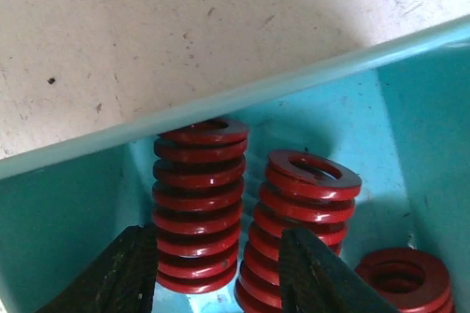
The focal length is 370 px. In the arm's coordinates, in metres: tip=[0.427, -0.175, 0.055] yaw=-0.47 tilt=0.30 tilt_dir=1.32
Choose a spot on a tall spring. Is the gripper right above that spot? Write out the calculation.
Tall spring: at (199, 200)
Spot straight below the gripper: (224, 226)
Offset right in the image ≈ -0.007 m
Offset up in the image ≈ 0.009 m
Image right, in the arm's axes = (cos(yaw), sin(yaw)) = (cos(-0.47), sin(-0.47)) = (0.892, -0.453)
Image up, in the arm's axes = (-sin(yaw), cos(yaw)) = (0.453, 0.892)
Move = offset right × image right + offset up × image up = -0.007 × (0.892, -0.453) + 0.009 × (0.453, 0.892) = (-0.002, 0.011) m
Goal = tip + move = (0.427, -0.175) + (-0.002, 0.011) = (0.425, -0.164) m
Length of the move = √((-0.002)² + 0.011²) = 0.011 m
Lined up (within 0.02 m)? 0.011 < 0.02, so yes
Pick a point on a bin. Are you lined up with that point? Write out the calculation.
Bin: at (36, 218)
Spot straight below the gripper: (224, 226)
Offset right in the image ≈ -0.039 m
Offset up in the image ≈ 0.015 m
Image right, in the arm's axes = (cos(yaw), sin(yaw)) = (cos(-0.47), sin(-0.47)) = (0.892, -0.453)
Image up, in the arm's axes = (-sin(yaw), cos(yaw)) = (0.453, 0.892)
Move = offset right × image right + offset up × image up = -0.039 × (0.892, -0.453) + 0.015 × (0.453, 0.892) = (-0.028, 0.031) m
Goal = tip + move = (0.427, -0.175) + (-0.028, 0.031) = (0.399, -0.144) m
Length of the move = √((-0.028)² + 0.031²) = 0.042 m
Lined up (within 0.02 m)? 0.042 ≥ 0.02, so no
